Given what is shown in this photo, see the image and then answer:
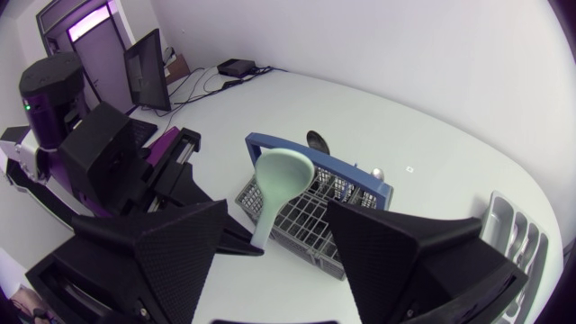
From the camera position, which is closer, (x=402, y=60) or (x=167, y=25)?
(x=402, y=60)

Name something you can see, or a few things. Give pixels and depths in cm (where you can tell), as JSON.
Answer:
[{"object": "organizer", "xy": [517, 235]}, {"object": "dark spoon", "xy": [317, 139], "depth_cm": 26.4}, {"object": "basket", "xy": [314, 211], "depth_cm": 28.7}]

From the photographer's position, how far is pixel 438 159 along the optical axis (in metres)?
0.420

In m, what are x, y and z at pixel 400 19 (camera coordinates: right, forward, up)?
(0.353, 0.430, 0.389)

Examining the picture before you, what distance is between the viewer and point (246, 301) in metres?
0.303

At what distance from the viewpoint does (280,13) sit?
0.735 metres

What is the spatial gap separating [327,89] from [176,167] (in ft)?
2.330

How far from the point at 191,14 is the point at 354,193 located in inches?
66.04

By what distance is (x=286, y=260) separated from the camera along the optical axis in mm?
351

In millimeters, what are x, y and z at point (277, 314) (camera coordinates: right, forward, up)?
(-4, 276, -286)

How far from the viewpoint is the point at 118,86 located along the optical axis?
278.5cm

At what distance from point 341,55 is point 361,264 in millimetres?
762

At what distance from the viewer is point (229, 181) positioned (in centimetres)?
52.6

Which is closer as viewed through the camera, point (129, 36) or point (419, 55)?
point (419, 55)

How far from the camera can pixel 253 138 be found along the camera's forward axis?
0.292 metres

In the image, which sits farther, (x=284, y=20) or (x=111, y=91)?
(x=111, y=91)

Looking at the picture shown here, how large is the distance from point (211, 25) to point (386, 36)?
1.135 meters

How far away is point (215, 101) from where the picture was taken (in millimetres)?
887
